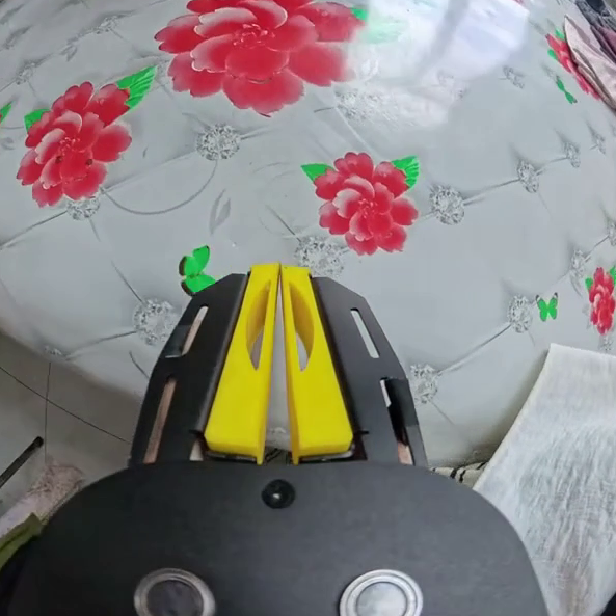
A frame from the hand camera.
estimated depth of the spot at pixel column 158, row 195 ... 20.2cm
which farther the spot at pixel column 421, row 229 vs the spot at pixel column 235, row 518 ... the spot at pixel column 421, row 229
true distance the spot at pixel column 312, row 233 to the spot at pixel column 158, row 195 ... 12.8cm
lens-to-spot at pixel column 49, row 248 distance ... 18.9cm
